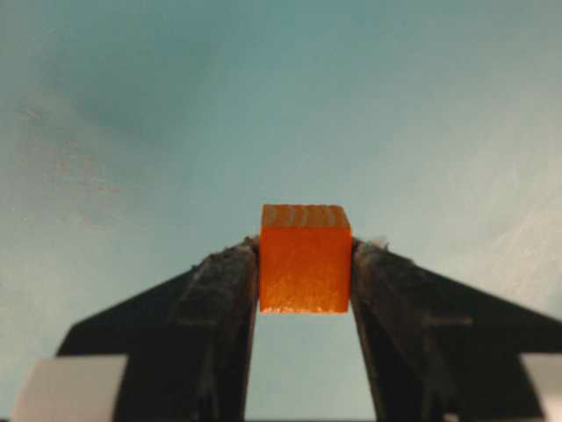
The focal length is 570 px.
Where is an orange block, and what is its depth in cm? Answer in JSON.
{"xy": [305, 260], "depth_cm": 14.0}
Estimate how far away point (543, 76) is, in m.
0.306
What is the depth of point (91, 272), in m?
0.352
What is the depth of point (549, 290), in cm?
33.2
